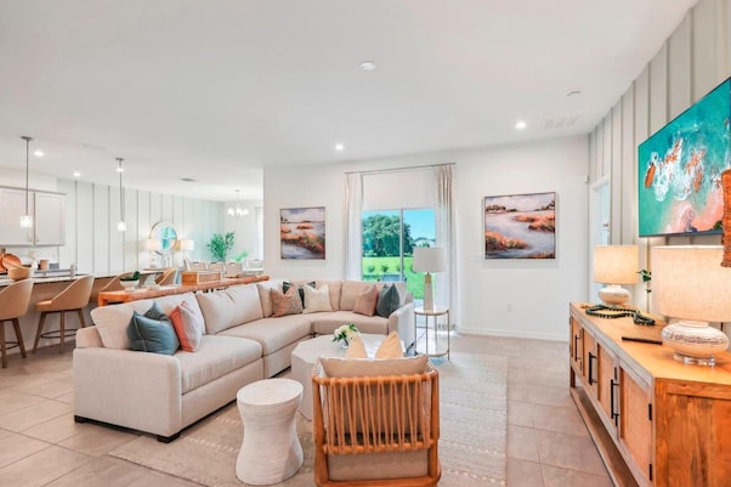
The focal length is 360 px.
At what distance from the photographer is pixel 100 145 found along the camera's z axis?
17.5ft

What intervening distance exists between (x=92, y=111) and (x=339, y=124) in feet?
8.92

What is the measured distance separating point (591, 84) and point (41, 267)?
8.92m

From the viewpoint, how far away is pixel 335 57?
9.55 feet

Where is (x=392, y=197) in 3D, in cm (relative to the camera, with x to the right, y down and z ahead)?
(47, -79, 616)

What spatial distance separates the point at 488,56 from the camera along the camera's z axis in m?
2.90

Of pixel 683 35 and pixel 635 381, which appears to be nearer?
pixel 635 381

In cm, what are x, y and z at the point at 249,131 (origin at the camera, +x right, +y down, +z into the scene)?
(-153, -148, 481)

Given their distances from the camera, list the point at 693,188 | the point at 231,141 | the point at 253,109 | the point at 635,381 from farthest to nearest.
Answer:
the point at 231,141
the point at 253,109
the point at 693,188
the point at 635,381

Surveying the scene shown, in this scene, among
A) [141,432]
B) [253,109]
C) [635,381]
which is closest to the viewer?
[635,381]

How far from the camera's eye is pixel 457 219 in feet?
18.6

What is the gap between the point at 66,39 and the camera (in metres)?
2.66

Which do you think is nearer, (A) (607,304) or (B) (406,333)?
(A) (607,304)

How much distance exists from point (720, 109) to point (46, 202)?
9.65 meters

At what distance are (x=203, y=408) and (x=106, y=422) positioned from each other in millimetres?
722

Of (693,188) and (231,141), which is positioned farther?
(231,141)

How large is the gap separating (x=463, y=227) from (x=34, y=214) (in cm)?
792

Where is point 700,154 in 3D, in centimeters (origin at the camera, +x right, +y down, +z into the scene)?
(198, -53, 210)

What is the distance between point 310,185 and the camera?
22.1 feet

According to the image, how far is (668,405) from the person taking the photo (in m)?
1.45

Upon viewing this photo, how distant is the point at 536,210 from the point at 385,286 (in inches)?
98.6

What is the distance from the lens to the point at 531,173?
5248mm

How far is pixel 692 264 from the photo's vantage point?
1581mm
